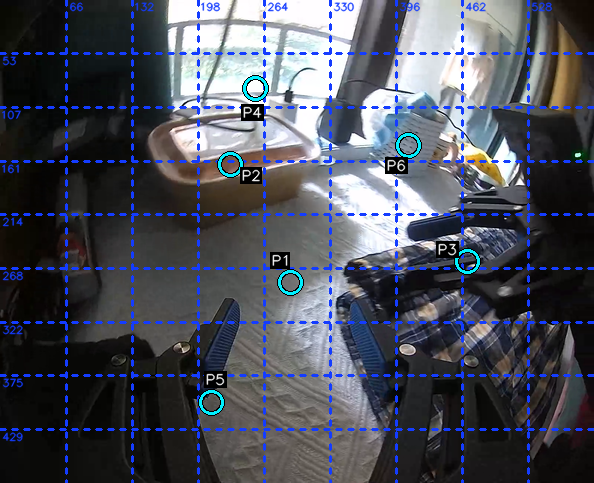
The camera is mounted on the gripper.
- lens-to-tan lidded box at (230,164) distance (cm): 17.0
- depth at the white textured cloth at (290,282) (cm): 17.5
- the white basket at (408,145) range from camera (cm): 30.1
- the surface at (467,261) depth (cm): 11.0
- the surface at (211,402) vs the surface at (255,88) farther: surface at (255,88)
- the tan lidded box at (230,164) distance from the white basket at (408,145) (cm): 28.0
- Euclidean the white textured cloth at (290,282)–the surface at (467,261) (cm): 12.8
